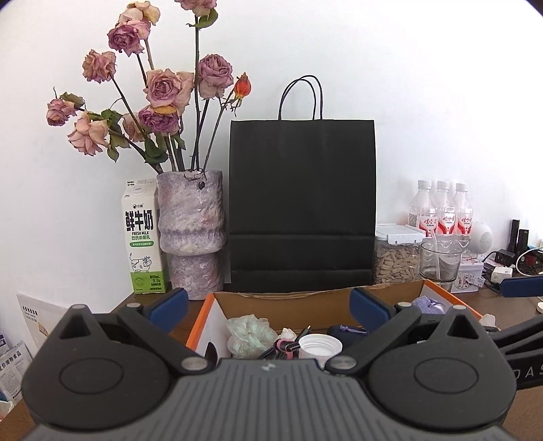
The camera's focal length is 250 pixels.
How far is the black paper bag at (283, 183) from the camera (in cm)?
42.3
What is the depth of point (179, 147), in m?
0.386
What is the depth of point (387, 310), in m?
0.095
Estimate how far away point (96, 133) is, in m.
0.308
